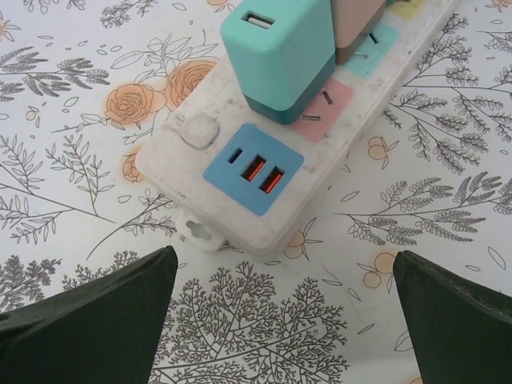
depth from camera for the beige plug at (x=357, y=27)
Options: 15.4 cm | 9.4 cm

15.4 cm

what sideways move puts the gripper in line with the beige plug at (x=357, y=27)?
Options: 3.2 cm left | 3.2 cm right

3.2 cm right

